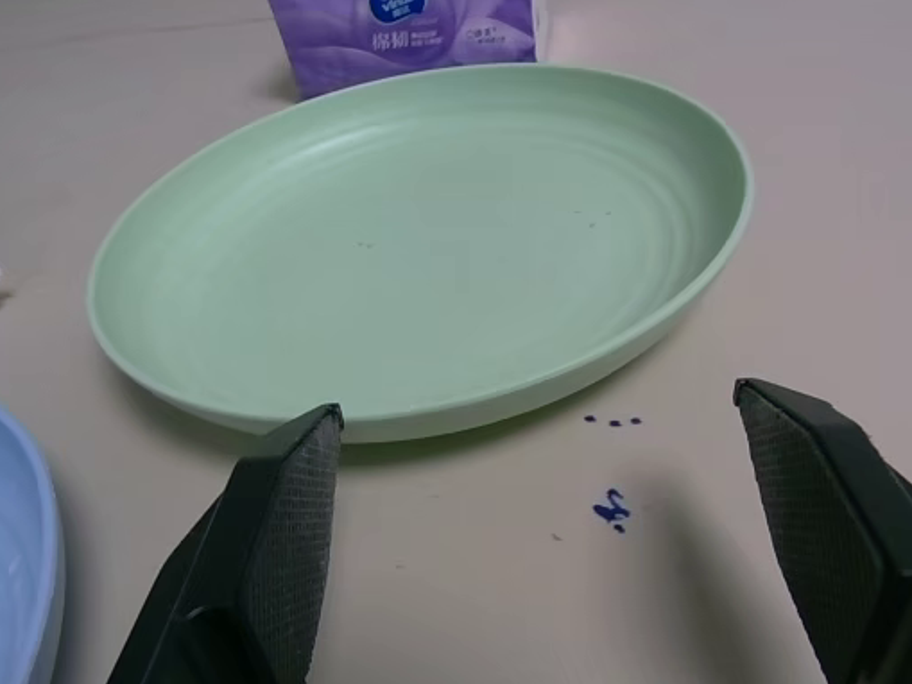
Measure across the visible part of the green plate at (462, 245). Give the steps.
True span ≈ 18.2 cm
Edge pixels: (93, 331), (749, 179)
Apparent span = sqrt((749 - 93)^2 + (331 - 179)^2) = 673 px
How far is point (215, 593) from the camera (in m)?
0.081
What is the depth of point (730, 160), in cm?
20.8
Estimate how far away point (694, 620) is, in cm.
13.6
